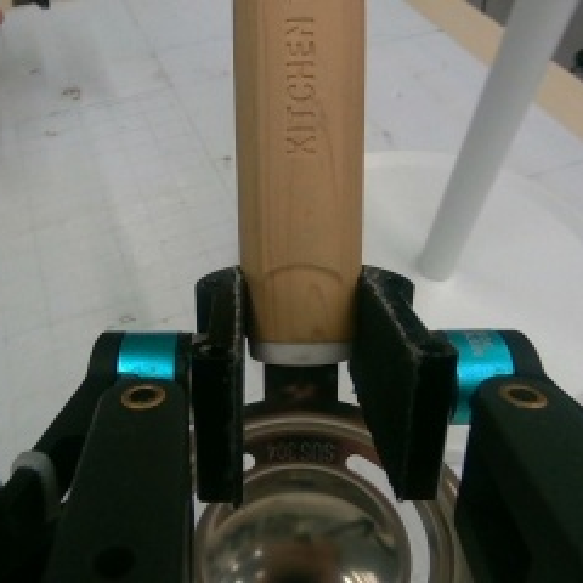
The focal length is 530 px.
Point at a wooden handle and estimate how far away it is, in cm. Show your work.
Location: (300, 42)
Edge pixels: (239, 182), (360, 182)
Size in pixels = 360 - 239 = 121 px
Actual size ≈ 2.2 cm
Depth = focal length × actual size / size in pixels = 530 × 2.2 / 121 = 9.6 cm
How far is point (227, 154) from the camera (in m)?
0.375
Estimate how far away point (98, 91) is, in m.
0.434
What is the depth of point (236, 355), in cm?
7.4
